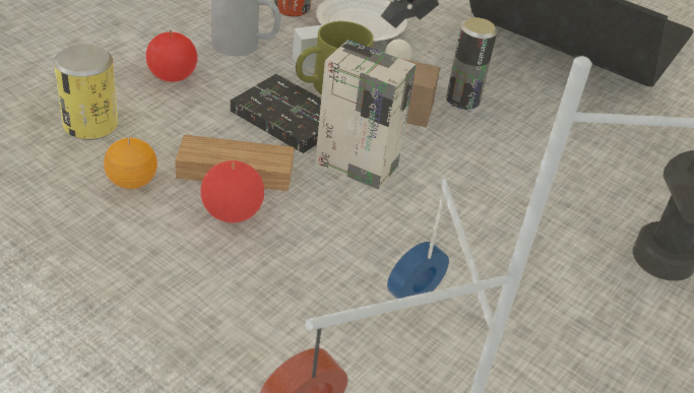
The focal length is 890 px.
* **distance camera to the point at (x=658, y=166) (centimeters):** 130
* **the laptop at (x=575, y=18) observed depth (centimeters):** 139
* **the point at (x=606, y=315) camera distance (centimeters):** 106
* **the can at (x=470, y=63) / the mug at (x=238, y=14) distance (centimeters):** 36
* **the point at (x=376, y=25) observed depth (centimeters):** 151
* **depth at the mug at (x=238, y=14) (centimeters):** 136
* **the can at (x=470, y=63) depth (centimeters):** 130
